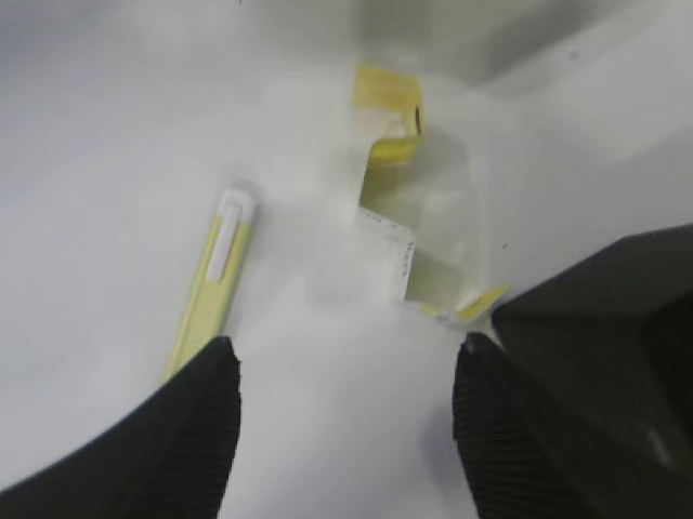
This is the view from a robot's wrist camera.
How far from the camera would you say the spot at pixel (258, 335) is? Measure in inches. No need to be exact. 9 inches
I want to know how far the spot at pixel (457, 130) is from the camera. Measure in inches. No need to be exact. 9 inches
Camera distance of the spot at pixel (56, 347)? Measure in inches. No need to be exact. 8 inches
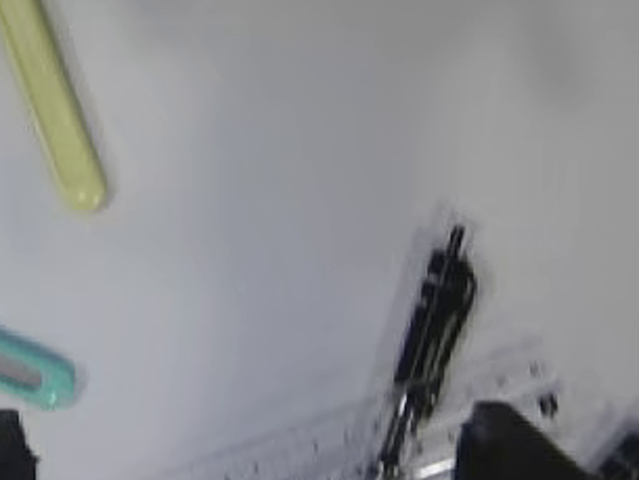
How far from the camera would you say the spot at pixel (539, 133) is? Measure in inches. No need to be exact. 13 inches
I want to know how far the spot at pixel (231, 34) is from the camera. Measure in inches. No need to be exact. 13 inches
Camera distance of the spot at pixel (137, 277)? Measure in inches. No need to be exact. 13 inches
